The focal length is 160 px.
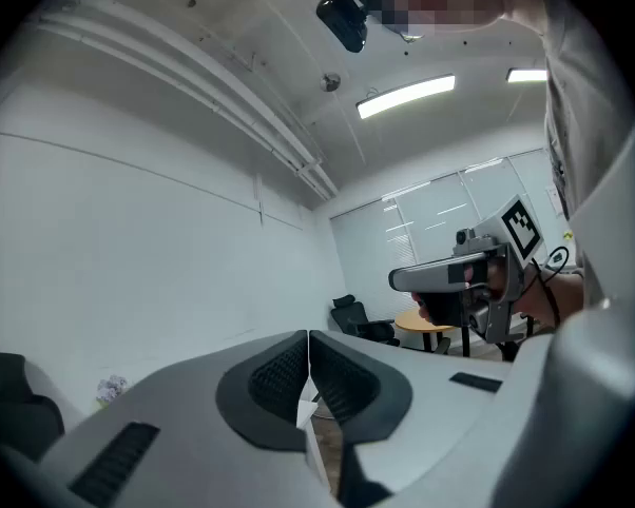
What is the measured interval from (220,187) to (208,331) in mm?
1053

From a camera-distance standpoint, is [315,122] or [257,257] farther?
[315,122]

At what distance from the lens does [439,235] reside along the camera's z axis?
5.655ft

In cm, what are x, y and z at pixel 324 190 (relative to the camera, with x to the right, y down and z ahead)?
(10.3, -92.0, 219.3)

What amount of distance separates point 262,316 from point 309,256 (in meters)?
1.063

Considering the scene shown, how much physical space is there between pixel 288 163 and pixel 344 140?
1.543m

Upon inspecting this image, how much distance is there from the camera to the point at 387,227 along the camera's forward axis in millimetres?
2053

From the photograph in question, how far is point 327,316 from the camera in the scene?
1994mm

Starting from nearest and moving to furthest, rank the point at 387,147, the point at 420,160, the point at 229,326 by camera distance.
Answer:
the point at 229,326, the point at 420,160, the point at 387,147

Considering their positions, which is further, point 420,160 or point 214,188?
point 420,160

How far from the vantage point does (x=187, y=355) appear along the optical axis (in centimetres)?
58.8

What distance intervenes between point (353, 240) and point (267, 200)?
1301 millimetres

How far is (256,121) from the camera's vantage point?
103.5 centimetres

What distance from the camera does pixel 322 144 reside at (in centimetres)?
242.8

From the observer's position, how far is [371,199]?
217.0 centimetres

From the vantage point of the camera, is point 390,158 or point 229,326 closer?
point 229,326

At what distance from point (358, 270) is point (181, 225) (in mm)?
2010

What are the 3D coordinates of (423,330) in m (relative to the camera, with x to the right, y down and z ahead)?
(0.747, 0.536, 0.946)

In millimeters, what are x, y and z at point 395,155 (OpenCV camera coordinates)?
(1181, -1482, 2049)

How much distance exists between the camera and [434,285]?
0.395 feet

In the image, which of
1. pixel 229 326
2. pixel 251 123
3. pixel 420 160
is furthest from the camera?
pixel 420 160

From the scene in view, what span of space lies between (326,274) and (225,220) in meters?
1.599

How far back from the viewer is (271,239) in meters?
1.477
